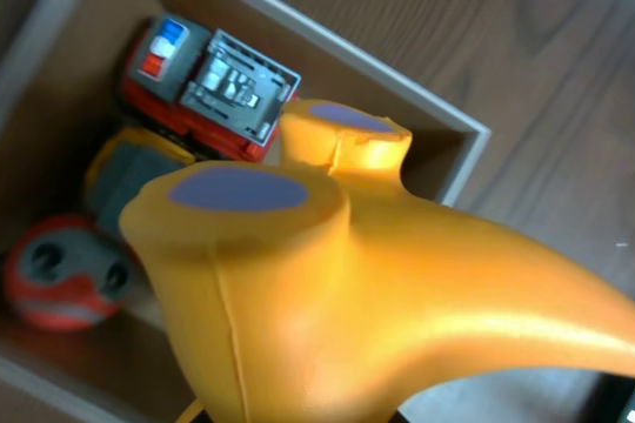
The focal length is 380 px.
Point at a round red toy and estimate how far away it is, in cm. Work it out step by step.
Location: (60, 280)
Edge pixels: (22, 238), (107, 316)
Span in the image = √((107 - 22)² + (316 - 238)²) = 115 px
Actual span ≈ 5.3 cm
Depth = focal length × actual span / span in the image = 380 × 5.3 / 115 = 17.5 cm
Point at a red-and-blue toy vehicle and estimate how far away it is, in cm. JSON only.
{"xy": [206, 87], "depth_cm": 17.6}
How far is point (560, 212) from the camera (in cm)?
27.3
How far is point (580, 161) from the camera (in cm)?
27.4
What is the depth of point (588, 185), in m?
0.275
